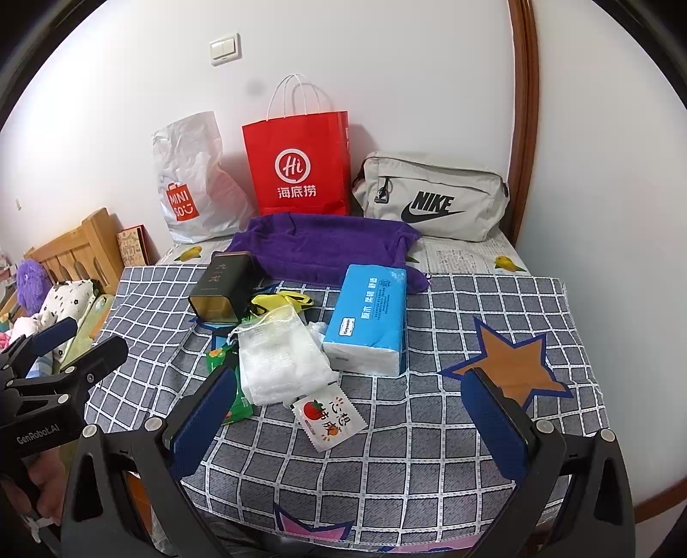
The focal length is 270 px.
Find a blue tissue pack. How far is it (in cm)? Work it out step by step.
Position in the image: (369, 317)
Edge pixels: (331, 317), (405, 323)
Size in pixels = sqrt((405 - 331)^2 + (323 - 317)^2) = 74 px
Actual size ≈ 8.9 cm
Depth = focal length * actual size / size in pixels = 270 * 8.9 / 74 = 32.5 cm
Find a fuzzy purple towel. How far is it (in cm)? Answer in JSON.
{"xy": [326, 247], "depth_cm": 54.5}
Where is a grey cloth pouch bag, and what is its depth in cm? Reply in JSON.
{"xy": [433, 197], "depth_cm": 53.0}
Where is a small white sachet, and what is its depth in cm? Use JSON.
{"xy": [329, 416], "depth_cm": 26.4}
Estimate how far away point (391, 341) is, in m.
0.289
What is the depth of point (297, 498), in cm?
19.7
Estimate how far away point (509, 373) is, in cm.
29.2
